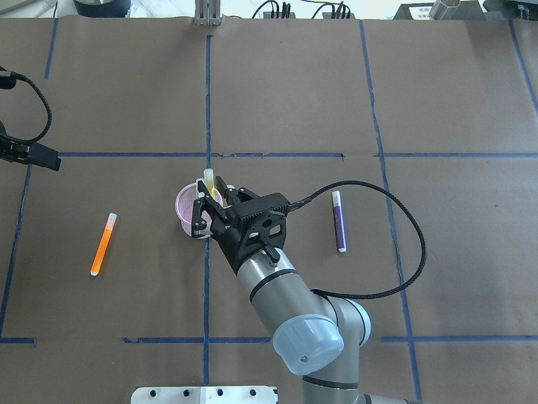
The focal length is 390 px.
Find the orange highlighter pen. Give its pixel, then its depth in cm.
(112, 216), 83.7 cm
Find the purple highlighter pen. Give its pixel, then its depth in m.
(339, 224), 0.834 m
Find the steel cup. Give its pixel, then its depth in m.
(441, 9), 1.075 m
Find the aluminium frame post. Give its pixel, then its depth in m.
(208, 13), 0.992 m
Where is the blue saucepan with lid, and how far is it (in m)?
(87, 8), 1.102 m
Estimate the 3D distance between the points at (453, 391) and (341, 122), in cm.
59.8
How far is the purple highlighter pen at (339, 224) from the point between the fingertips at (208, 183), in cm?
32.7
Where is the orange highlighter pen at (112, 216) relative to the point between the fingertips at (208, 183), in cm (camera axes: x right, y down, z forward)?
-20.8, 6.4, 15.7
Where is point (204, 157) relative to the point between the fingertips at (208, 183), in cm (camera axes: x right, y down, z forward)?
-1.2, -6.9, 21.5
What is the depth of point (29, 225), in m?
0.830
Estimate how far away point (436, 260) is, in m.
0.818
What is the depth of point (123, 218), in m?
0.843
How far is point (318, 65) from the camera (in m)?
0.987
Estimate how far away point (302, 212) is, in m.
0.854
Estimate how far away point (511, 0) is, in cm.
119.6
